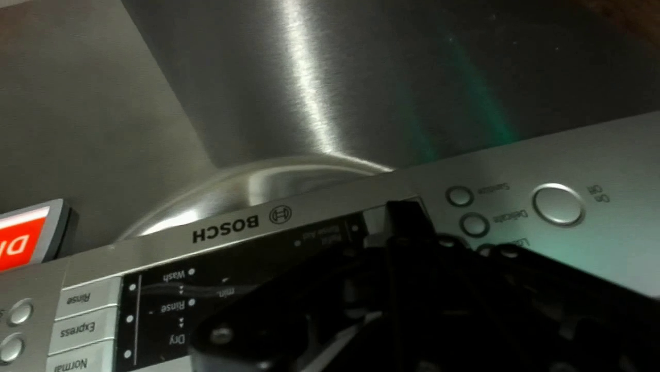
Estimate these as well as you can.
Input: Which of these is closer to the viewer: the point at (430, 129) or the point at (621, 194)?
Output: The point at (621, 194)
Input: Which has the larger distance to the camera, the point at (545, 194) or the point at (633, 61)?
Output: The point at (633, 61)
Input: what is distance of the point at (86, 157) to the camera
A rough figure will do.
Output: 28 cm
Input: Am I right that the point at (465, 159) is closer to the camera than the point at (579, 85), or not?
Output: Yes
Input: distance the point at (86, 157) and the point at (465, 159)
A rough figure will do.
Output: 26 cm
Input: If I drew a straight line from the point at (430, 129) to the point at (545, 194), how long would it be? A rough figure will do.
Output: 8 cm
